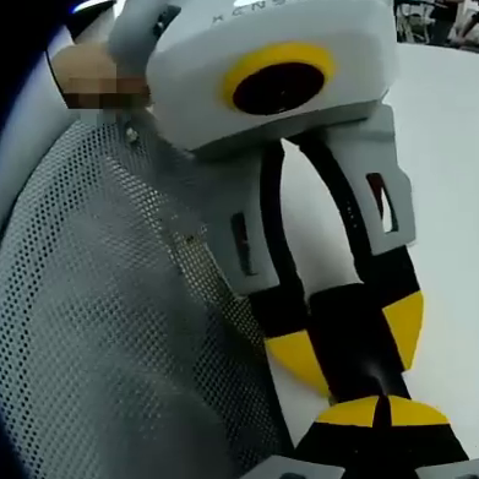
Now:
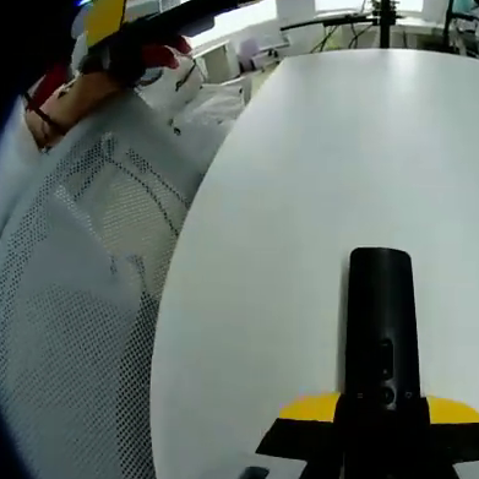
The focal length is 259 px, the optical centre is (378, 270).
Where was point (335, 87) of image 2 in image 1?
hidden
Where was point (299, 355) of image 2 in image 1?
[478, 382]
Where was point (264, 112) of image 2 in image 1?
hidden
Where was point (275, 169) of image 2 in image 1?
hidden
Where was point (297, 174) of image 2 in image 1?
hidden
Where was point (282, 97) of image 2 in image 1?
hidden
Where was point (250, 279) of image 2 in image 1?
hidden
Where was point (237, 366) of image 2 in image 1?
hidden
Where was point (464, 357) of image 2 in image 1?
out of view
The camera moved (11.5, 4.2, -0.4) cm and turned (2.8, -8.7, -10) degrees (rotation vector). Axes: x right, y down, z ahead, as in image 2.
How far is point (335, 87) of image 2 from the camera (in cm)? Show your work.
Match in image 1: hidden, so can't triangulate
Estimated depth ≈ 33.4 cm
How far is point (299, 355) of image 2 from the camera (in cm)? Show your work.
Match in image 1: (478, 382)
Lens distortion: too large to triangulate
Estimated depth ≈ 13.5 cm
